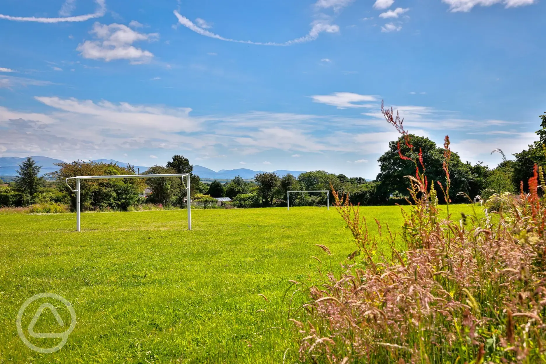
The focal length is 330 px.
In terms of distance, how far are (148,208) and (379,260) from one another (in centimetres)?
2645

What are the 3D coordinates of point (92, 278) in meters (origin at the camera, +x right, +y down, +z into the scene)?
(-3.26, 1.74, 5.99)

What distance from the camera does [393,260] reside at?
320 centimetres

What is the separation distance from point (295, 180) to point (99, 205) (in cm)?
2032

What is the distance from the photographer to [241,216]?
18.9 metres

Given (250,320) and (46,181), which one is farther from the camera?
(46,181)

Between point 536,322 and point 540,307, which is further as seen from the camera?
point 536,322

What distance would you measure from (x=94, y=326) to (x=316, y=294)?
2997 millimetres

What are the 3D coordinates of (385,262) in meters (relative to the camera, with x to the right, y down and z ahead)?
(1.01, 0.72, 2.97)

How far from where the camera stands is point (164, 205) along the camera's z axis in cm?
3275

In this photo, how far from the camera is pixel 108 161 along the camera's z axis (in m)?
33.0

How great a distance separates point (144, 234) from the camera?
11.7m

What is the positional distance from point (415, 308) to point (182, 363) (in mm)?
2286

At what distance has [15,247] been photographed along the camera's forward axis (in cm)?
929

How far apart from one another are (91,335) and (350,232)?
902 cm

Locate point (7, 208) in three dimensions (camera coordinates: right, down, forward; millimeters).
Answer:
(-20486, 2059, 25594)

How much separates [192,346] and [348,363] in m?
2.00

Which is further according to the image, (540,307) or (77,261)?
(77,261)

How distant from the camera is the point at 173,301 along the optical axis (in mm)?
4691

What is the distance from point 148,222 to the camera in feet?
53.4

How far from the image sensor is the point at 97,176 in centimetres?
1310

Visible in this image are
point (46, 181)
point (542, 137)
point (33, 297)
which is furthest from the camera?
point (46, 181)

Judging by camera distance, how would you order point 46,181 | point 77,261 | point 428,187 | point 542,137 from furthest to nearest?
point 46,181, point 428,187, point 542,137, point 77,261
